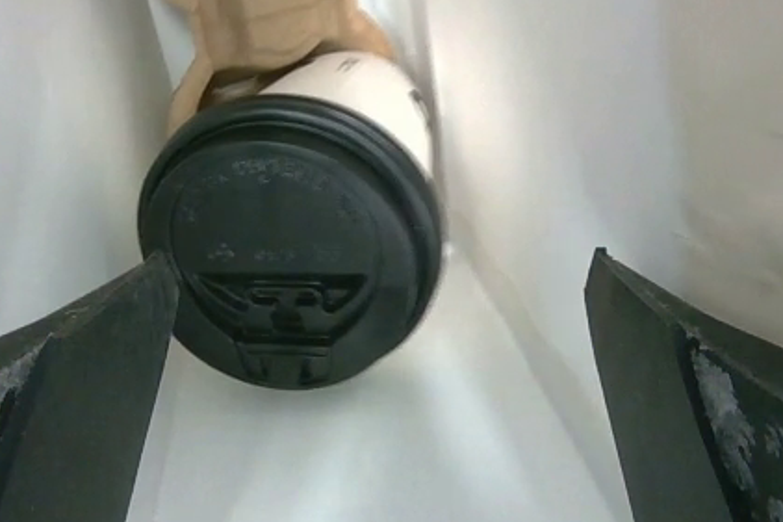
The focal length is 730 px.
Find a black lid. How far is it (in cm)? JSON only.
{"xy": [294, 216], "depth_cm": 19.6}
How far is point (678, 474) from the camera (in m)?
0.102
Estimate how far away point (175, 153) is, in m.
0.196
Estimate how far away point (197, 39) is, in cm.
24.9
